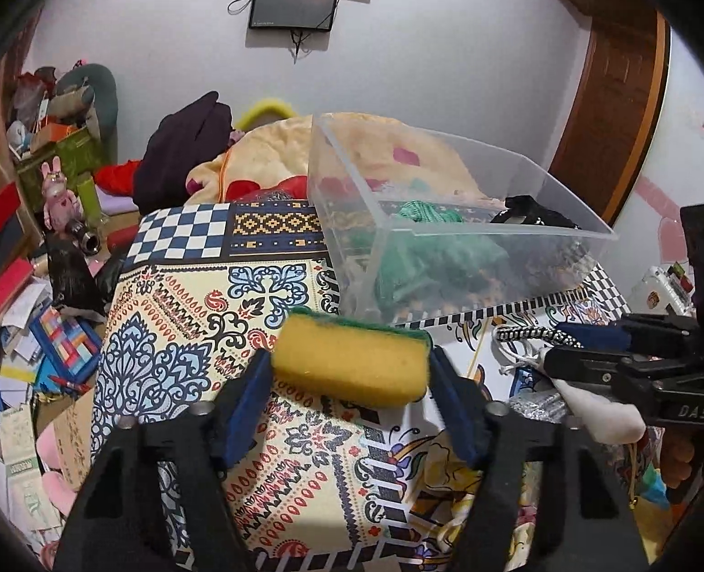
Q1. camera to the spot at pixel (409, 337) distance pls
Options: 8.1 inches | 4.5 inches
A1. 4.5 inches

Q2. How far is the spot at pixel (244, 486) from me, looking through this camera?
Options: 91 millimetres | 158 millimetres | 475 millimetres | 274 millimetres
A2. 91 millimetres

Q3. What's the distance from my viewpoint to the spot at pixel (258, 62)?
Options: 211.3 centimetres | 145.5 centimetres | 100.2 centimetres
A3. 100.2 centimetres

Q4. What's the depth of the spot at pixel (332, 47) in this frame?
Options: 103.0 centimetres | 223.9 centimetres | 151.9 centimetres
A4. 103.0 centimetres

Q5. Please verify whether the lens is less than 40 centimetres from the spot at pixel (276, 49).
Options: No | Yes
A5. No

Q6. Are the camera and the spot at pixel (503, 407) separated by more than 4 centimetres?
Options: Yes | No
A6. Yes

